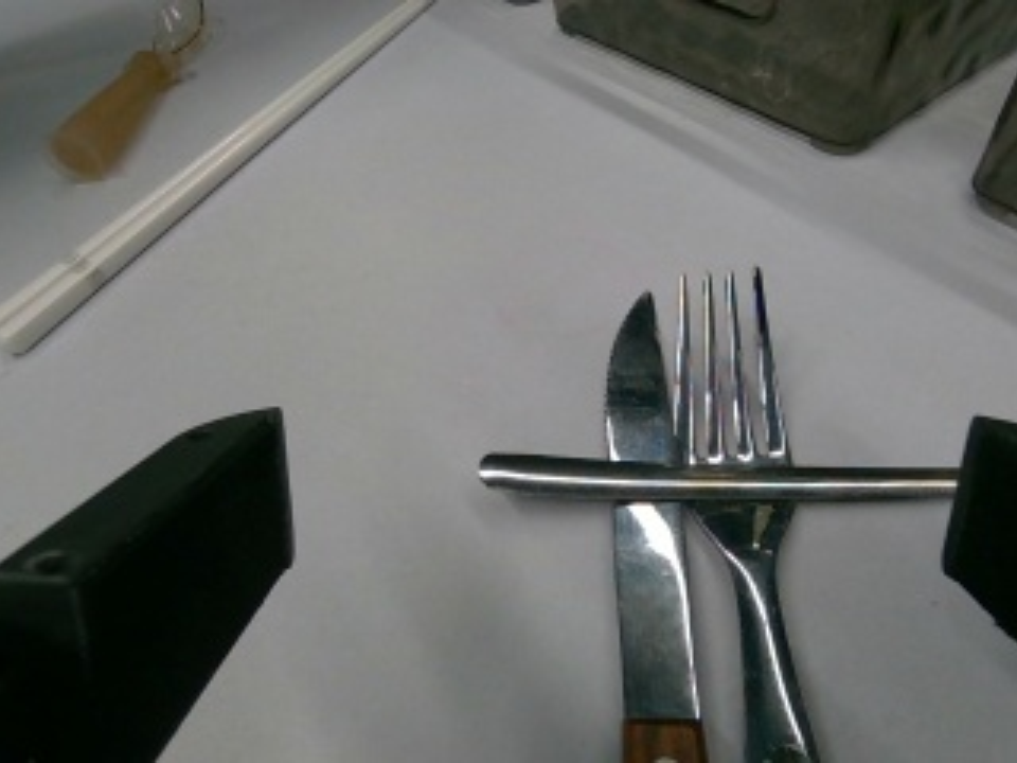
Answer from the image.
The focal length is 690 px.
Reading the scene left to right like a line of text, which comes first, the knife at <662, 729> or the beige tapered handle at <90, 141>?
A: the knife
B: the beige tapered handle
B

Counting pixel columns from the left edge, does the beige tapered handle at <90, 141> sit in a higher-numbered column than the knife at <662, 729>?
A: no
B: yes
A

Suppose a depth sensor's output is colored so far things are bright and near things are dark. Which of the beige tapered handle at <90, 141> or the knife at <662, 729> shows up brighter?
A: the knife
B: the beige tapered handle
B

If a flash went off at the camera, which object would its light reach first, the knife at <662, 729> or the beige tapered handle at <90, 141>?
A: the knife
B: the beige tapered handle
A

